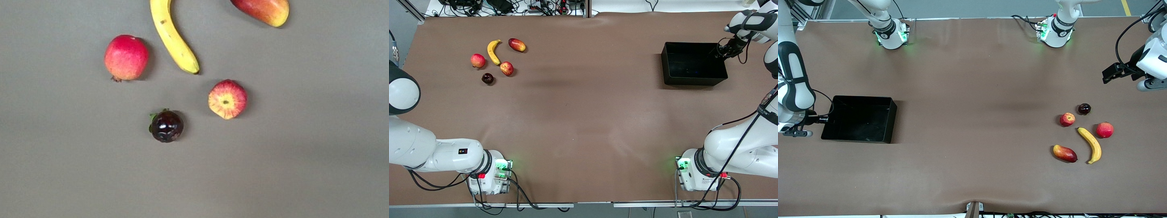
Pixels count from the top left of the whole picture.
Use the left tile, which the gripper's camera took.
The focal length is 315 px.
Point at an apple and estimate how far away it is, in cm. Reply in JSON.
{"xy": [227, 98], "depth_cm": 53.6}
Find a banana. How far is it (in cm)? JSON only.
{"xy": [170, 20], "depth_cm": 54.8}
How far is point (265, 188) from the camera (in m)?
0.628
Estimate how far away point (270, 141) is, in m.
0.609
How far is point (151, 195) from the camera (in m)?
0.652
